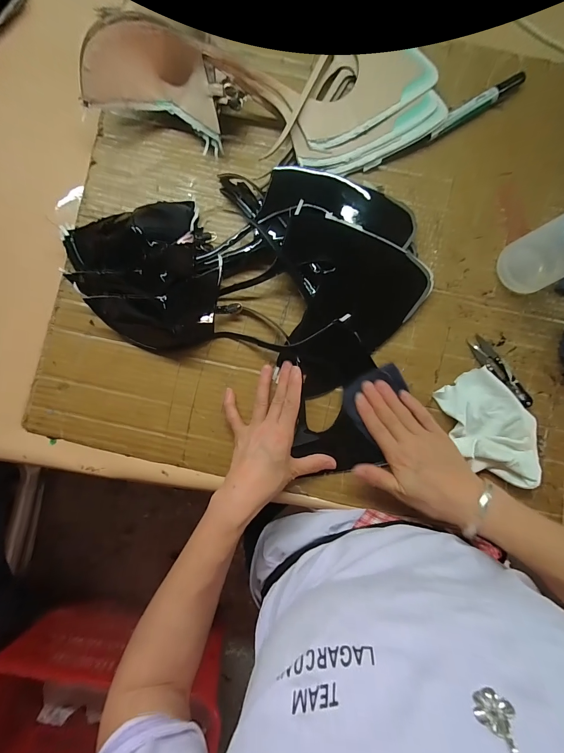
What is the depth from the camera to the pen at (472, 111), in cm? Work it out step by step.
Opposite edges: (430, 133), (526, 76)
Actual size across the line of sight ≈ 14.0 cm
Apparent size = √((526 − 430)² + (133 − 76)²) = 112 px
Focal length ≈ 320 px
Distance = focal length × actual size ÷ apparent size = 320 × 14.0 ÷ 112 = 40.0 cm
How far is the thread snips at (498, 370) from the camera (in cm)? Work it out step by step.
Opposite edges: (473, 338), (527, 409)
Actual size across the line of sight ≈ 10.9 cm
Apparent size = √((527 − 473)² + (409 − 338)²) = 89 px
Distance = focal length × actual size ÷ apparent size = 320 × 10.9 ÷ 89 = 39.2 cm
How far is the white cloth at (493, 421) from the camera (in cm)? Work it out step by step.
Opposite edges: (458, 376), (536, 488)
Actual size across the line of sight ≈ 16.2 cm
Apparent size = √((536 − 458)² + (488 − 376)²) = 136 px
Distance = focal length × actual size ÷ apparent size = 320 × 16.2 ÷ 136 = 38.1 cm
